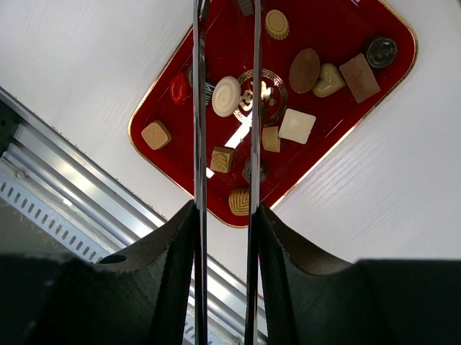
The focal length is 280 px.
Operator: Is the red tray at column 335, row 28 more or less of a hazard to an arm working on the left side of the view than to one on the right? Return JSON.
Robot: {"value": "less"}
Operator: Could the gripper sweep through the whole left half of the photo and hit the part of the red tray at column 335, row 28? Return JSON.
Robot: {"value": "no"}
